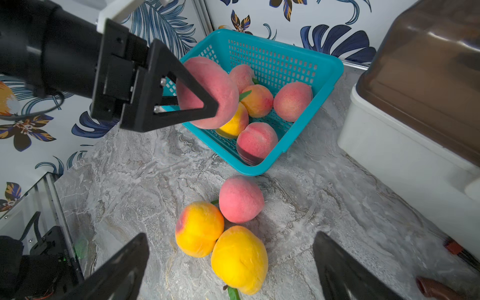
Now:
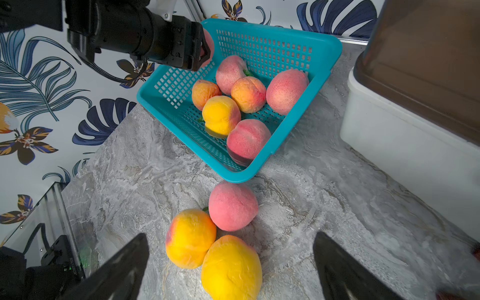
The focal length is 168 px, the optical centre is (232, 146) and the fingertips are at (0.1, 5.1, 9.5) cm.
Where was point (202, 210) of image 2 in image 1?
[211, 203]
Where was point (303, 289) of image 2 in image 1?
[303, 277]
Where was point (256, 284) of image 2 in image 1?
[264, 269]
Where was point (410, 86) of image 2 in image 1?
[401, 102]
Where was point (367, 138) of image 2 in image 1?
[362, 145]
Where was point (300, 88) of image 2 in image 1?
[306, 99]
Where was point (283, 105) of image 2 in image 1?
[289, 113]
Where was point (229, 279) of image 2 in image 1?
[241, 262]
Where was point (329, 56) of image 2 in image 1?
[332, 74]
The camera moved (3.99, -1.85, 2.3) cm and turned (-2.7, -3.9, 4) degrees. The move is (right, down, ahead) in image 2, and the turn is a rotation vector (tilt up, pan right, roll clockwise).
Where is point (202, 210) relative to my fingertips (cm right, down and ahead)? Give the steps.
Match in image 1: (211, 203)
Lens distortion: small
Without the rotation = (211, 203) rotated by (2.7, 3.9, -4) degrees = (226, 195)
Shift in x = 226 − 202 = 24 px
Pixels from centre = 226 − 232 = -6 px
Depth = (focal length × move right − pixels from centre × move ahead) ÷ shift = (168 × 3.99 − (-6) × 2.3) ÷ 24 = (670.32 − (-13.8)) ÷ 24 = 684.12 ÷ 24 = 28.5 cm
Right of the camera ≈ -5.1 cm
Down from the camera ≈ 10.1 cm
From the fingertips = (right, down, depth) − fingertips = (-5.1, 10.1, 28.5) − (0.1, 5.1, 9.5) = (-5.2, 5.0, 19.0) cm
Between the fingers? no
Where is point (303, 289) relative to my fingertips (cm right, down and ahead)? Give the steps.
Match in image 1: (303, 277)
Lens distortion: small
Without the rotation = (303, 277) rotated by (2.7, 3.9, -4) degrees = (323, 263)
Shift in y = 263 − 289 = -26 px
Pixels from centre = 263 − 146 = 117 px
Depth = (focal length × move down − pixels from centre × move ahead) ÷ shift = (168 × (-1.85) − 117 × 2.3) ÷ (-26) = (-310.8 − 269.1) ÷ (-26) = -579.9 ÷ (-26) = 22.3 cm
Right of the camera ≈ 9.4 cm
Down from the camera ≈ 17.7 cm
From the fingertips = (right, down, depth) − fingertips = (9.4, 17.7, 22.3) − (0.1, 5.1, 9.5) = (9.3, 12.6, 12.8) cm
Between the fingers? no
